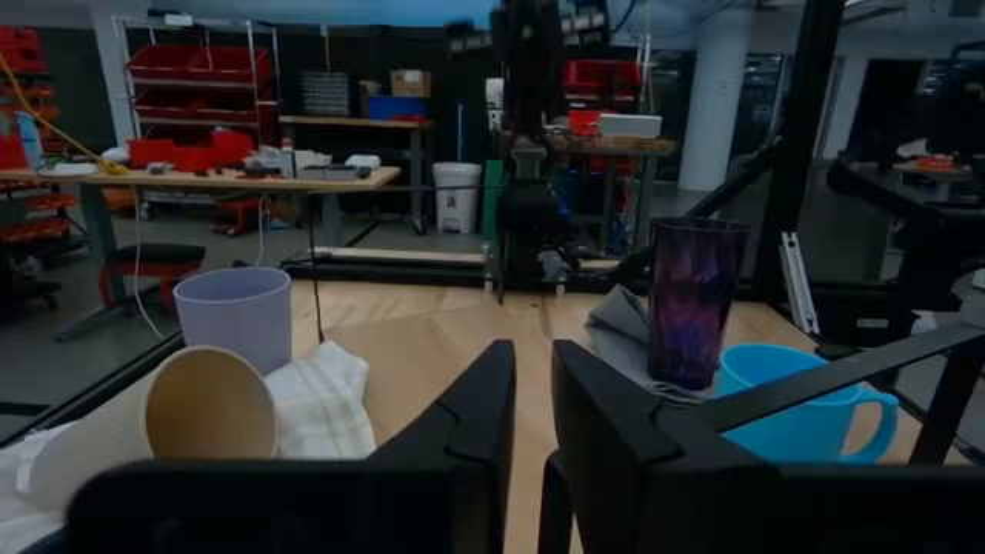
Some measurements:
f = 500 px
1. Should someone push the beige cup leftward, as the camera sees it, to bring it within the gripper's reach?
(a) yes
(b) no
(b) no
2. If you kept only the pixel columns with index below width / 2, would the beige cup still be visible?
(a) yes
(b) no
(a) yes
